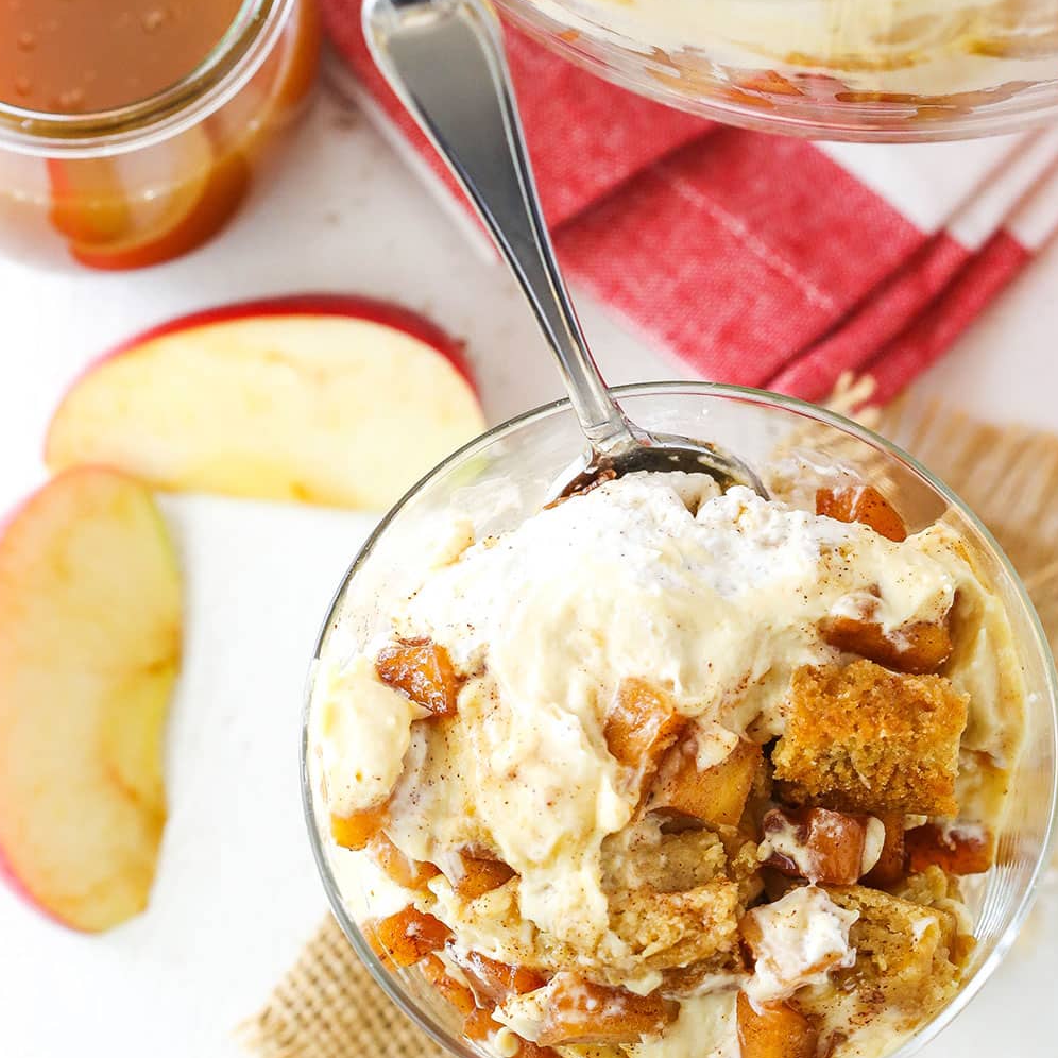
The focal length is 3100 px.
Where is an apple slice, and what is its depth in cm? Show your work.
Position in the image: (274, 403)
Edges: (56, 414), (477, 395)
Apparent size = sqrt((477 - 56)^2 + (414 - 395)^2) = 421 px
Actual size: about 7.3 cm
Distance = focal length * actual size / apparent size = 3100 * 7.3 / 421 = 53.8 cm
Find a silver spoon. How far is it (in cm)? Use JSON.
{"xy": [506, 194], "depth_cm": 45.6}
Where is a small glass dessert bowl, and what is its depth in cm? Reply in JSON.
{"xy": [686, 780], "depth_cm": 44.9}
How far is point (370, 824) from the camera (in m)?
0.46
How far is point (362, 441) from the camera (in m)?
0.54
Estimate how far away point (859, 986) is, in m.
0.46
